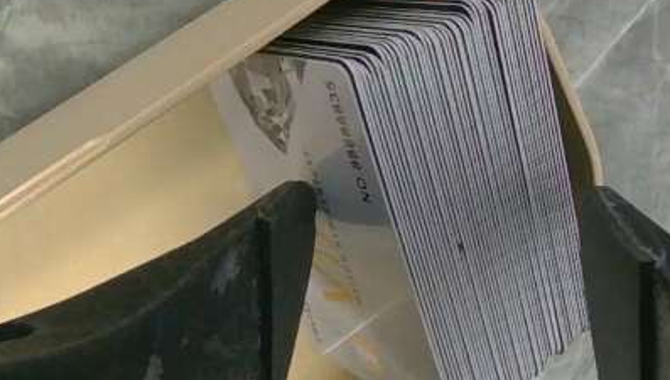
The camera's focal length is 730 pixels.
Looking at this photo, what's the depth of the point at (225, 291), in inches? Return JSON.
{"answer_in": 4}

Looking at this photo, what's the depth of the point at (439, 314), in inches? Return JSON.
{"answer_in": 6}

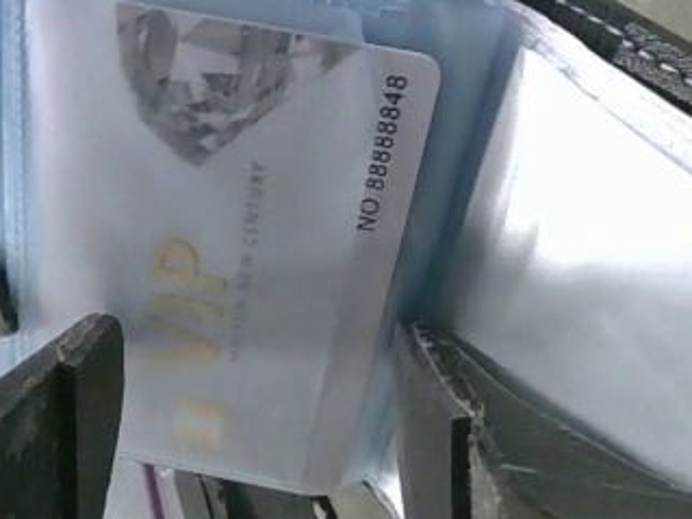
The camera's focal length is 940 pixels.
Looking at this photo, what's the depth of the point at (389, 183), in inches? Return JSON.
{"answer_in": 5}

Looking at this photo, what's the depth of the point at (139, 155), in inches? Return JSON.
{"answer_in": 5}

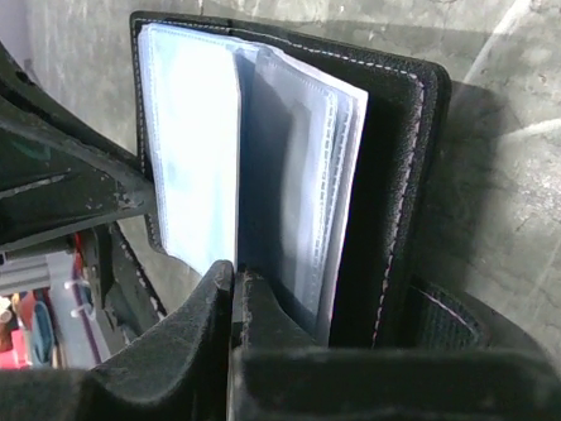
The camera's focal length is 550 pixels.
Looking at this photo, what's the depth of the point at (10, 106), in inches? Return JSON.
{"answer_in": 9}

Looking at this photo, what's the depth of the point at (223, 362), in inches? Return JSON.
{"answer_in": 4}

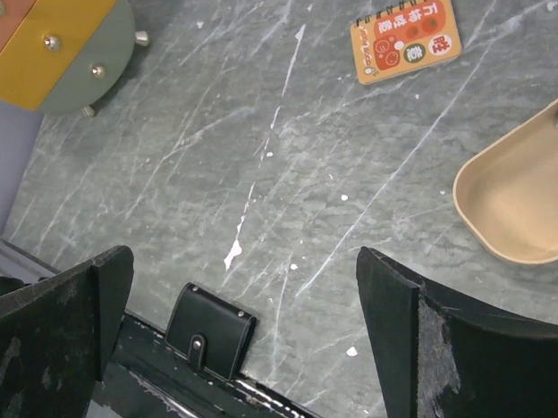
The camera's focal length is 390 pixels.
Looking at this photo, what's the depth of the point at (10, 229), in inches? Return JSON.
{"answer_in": 27}

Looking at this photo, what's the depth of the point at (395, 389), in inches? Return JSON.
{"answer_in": 4}

